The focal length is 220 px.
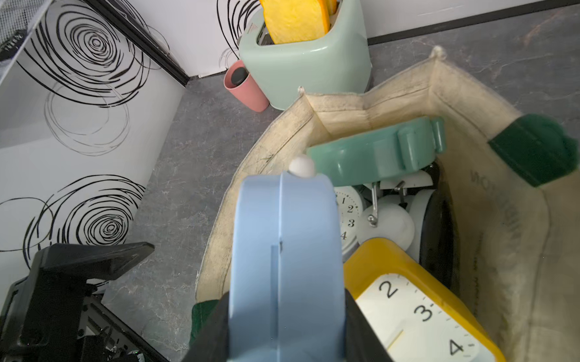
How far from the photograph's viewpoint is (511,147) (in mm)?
150

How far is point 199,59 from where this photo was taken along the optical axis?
743 mm

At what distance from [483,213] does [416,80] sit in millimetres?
136

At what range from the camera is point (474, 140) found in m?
0.181

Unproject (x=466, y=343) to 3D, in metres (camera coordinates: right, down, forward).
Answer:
(0.112, 0.096, 0.145)

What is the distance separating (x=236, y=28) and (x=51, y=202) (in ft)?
2.138

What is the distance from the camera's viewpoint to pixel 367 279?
0.150m

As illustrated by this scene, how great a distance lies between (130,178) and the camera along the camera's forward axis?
2.317 feet

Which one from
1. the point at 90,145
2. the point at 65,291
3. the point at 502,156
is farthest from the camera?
the point at 90,145

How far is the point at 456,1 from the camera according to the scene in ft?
1.355

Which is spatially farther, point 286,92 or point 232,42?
point 232,42

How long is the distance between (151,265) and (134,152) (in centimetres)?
36.1

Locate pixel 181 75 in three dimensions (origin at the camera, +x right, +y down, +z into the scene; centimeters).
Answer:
(-41.0, -37.1, 80.9)

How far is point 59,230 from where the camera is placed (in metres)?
0.570

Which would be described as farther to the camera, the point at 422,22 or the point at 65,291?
the point at 422,22

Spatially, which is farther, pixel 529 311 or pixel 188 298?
pixel 188 298

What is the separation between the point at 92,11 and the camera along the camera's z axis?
0.585 m

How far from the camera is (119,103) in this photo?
660 mm

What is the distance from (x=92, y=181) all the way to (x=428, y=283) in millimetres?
821

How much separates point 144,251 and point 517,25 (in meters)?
0.621

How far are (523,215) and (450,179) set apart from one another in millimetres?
102

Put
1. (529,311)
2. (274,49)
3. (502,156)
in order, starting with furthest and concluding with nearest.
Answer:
1. (274,49)
2. (502,156)
3. (529,311)

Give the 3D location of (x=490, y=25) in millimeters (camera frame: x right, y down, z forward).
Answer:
(350, -254, 389)
